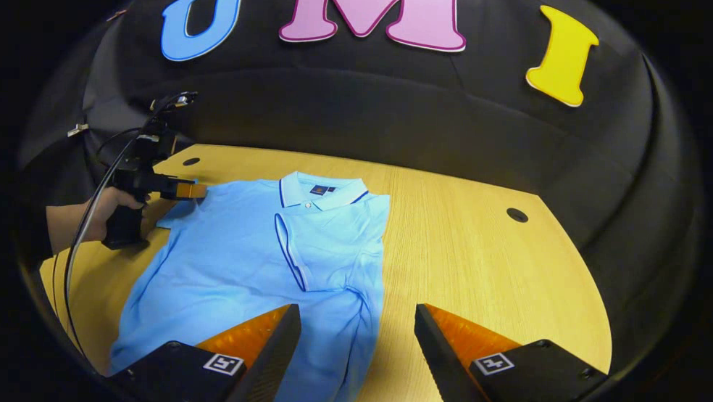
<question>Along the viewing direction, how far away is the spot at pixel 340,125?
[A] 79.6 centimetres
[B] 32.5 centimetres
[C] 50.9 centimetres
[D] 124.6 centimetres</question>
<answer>[C]</answer>
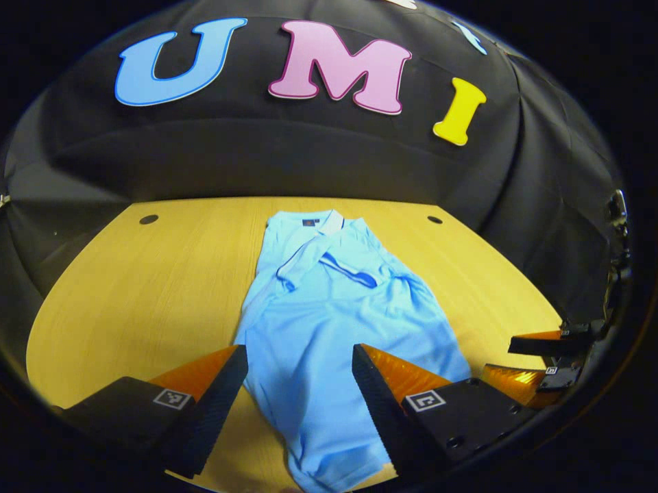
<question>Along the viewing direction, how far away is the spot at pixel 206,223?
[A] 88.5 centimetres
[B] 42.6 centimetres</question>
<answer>[B]</answer>
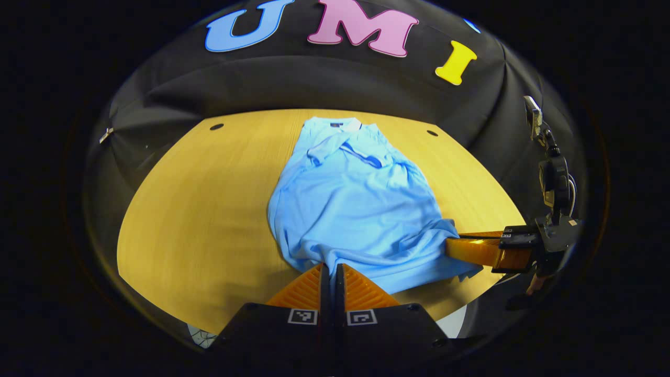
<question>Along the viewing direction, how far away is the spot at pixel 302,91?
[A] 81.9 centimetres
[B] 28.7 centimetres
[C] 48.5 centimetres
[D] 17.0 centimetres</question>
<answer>[C]</answer>
